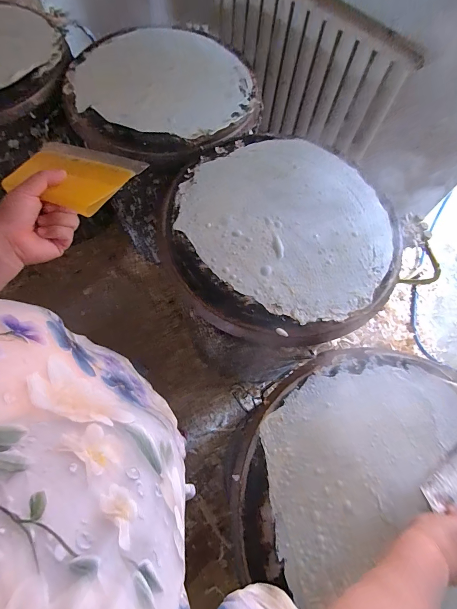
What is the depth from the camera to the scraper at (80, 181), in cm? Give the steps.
Edge pixels: (2, 187), (149, 165)
True span across the line of sight ≈ 18.8 cm
Apparent span = √((149 - 2)² + (187 - 165)²) = 149 px
Focal length ≈ 320 px
Depth = focal length × true span / apparent span = 320 × 18.8 / 149 = 40.4 cm
